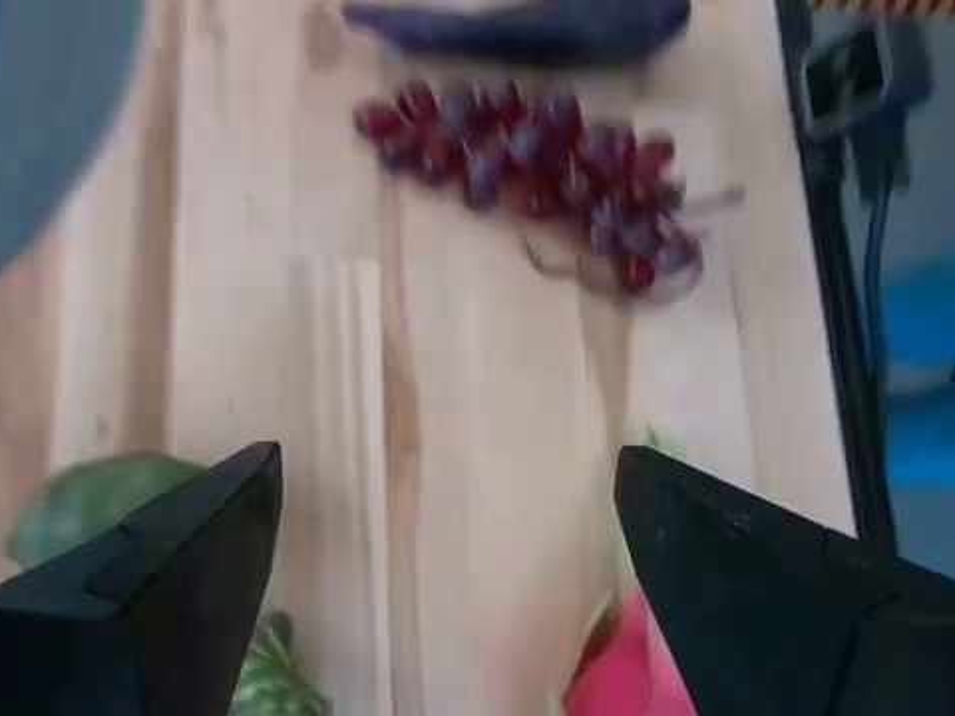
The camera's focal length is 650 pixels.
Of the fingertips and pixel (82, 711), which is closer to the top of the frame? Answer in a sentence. The fingertips are closer to the top edge than pixel (82, 711).
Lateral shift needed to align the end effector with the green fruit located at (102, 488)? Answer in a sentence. Measured left/right from the fingertips, the green fruit located at (102, 488) sits 11.1 cm left.
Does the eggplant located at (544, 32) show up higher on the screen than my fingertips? Yes.
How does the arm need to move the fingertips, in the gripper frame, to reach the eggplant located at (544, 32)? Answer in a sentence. In gripper coordinates, the offset from the fingertips to the eggplant located at (544, 32) is 5.2 cm right, 9.7 cm up and 22.3 cm forward.
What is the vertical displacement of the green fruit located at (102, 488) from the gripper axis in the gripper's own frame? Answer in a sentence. To bring the jaws onto the green fruit located at (102, 488) vertically in the wrist view, the gripper should travel 5.7 cm down.
